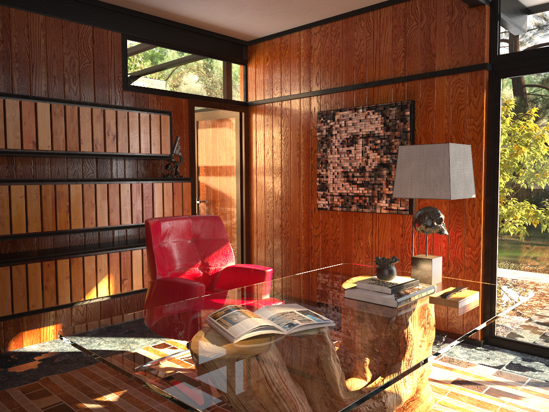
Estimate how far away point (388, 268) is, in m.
2.25
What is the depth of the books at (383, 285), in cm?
229.5
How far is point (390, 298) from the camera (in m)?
2.26
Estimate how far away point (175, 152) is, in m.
3.95
